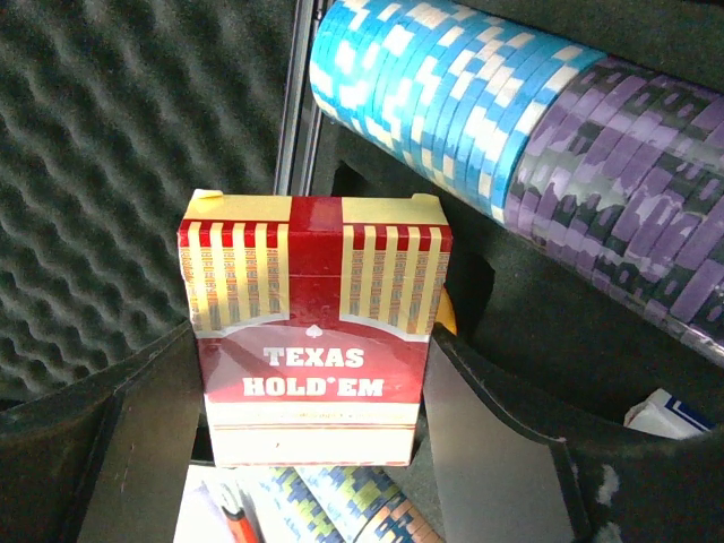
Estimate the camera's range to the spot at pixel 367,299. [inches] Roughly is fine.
About 5 inches from the camera.

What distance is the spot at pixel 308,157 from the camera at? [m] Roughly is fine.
Roughly 0.17 metres.

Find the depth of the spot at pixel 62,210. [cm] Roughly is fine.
Somewhere near 21 centimetres.

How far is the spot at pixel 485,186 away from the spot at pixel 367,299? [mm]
Around 41 millimetres, point to point.

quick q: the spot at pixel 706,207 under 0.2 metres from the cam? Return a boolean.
true

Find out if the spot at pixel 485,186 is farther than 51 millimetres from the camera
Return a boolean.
true

